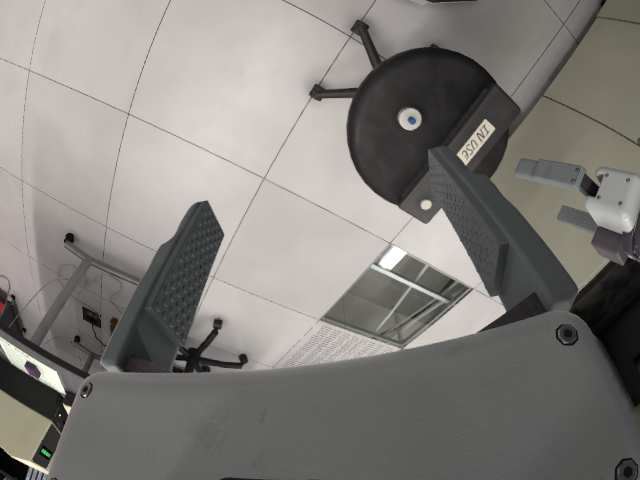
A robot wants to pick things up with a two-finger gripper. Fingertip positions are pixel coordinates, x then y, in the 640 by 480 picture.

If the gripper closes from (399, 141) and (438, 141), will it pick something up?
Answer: No

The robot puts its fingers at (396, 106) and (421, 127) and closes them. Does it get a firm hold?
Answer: Yes

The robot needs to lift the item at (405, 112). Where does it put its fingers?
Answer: [[396, 129], [420, 105]]

